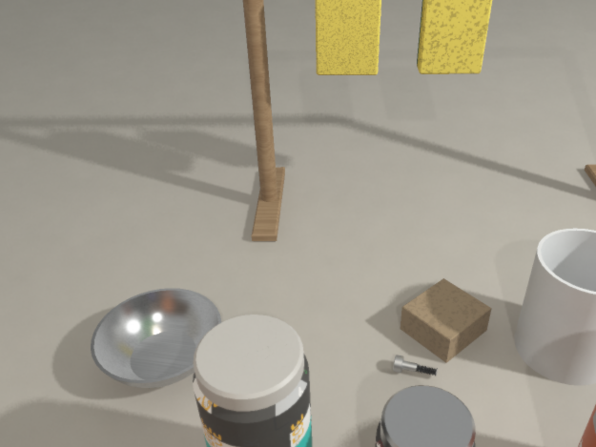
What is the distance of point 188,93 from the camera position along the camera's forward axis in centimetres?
106.3

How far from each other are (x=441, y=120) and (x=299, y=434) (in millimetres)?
689

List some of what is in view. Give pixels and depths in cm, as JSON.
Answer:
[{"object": "bolt", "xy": [411, 366], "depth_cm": 51.4}, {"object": "mug", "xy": [579, 318], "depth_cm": 45.9}, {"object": "jar", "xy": [253, 388], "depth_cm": 33.0}, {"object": "bowl", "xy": [153, 336], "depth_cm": 56.7}]

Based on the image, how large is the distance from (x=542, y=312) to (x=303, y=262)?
10.52 inches

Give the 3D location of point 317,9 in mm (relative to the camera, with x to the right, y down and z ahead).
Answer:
(19, -213, 569)

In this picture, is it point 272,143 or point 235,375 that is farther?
point 272,143

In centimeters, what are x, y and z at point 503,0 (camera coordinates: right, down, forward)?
(54.4, -58.9, 149.8)

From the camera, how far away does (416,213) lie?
72.6cm

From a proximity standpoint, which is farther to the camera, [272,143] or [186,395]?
[272,143]

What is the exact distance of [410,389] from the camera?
36.6 centimetres

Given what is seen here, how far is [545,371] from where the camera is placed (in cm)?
50.6

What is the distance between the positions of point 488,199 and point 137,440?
51.1 centimetres

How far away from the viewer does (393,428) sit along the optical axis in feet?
1.128

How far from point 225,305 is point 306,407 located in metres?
0.255

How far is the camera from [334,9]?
0.567 meters

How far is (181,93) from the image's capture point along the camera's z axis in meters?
1.064

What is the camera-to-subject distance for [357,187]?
78.1 cm

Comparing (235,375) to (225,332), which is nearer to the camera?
(235,375)
